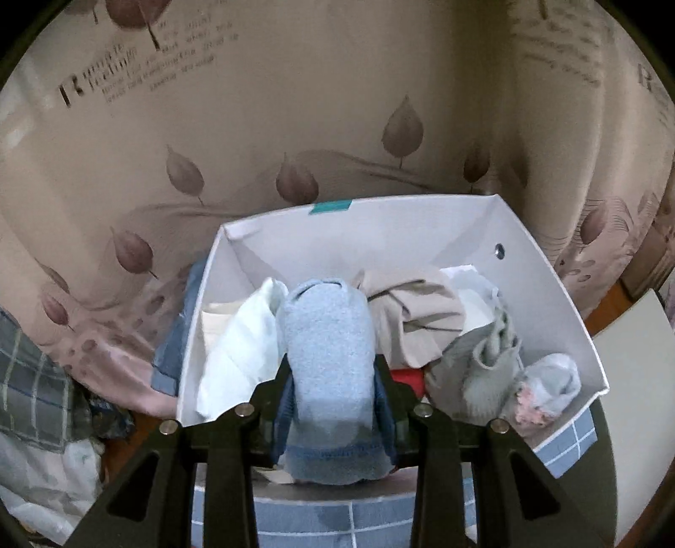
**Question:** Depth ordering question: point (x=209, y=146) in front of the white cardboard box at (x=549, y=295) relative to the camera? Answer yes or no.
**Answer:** No

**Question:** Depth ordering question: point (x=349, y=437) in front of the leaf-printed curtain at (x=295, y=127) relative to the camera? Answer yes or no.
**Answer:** Yes

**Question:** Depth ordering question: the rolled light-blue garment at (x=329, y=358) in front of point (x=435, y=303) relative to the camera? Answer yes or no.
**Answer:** Yes

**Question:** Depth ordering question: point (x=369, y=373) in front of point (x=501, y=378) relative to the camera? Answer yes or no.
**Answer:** Yes

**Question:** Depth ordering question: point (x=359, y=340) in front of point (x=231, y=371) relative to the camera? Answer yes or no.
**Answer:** Yes

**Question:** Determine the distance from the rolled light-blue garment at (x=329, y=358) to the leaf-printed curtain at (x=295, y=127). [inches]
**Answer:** Around 10.6 inches

